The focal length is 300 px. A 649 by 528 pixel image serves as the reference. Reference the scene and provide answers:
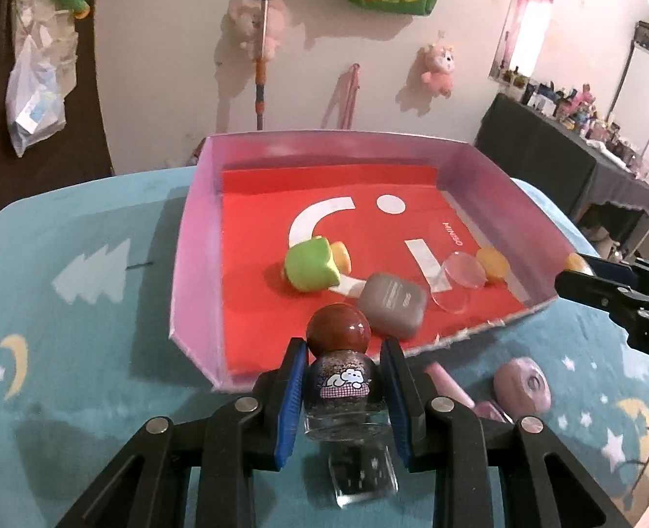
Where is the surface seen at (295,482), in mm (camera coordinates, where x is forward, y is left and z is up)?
(135, 18, -122)

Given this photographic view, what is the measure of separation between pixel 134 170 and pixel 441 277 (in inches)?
54.76

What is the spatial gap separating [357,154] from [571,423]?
343 millimetres

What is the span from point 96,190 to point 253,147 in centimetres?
22.8

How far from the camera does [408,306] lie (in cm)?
20.5

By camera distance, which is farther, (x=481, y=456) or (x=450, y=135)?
(x=450, y=135)

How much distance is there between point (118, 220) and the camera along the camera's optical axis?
0.870 ft

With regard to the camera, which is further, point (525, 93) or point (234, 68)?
point (525, 93)

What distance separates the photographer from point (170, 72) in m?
0.875

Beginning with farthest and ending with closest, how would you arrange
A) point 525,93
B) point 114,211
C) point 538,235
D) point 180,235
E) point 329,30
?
point 525,93 → point 329,30 → point 114,211 → point 538,235 → point 180,235

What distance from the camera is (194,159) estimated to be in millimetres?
1140

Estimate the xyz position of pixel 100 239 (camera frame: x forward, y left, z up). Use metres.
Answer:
(0.244, 0.229, 0.026)

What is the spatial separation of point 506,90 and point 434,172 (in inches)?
54.12

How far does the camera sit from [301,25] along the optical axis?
0.861 metres

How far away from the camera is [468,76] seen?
3.631ft

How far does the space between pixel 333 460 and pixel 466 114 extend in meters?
1.588

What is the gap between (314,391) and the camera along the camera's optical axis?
0.316 feet

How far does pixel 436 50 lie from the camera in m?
0.950

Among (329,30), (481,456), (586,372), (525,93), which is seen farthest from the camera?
(525,93)

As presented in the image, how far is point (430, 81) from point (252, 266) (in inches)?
47.24

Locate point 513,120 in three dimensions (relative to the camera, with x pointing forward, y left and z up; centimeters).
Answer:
(111.1, -88.9, 69.7)

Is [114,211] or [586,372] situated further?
[114,211]

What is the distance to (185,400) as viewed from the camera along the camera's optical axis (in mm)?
160
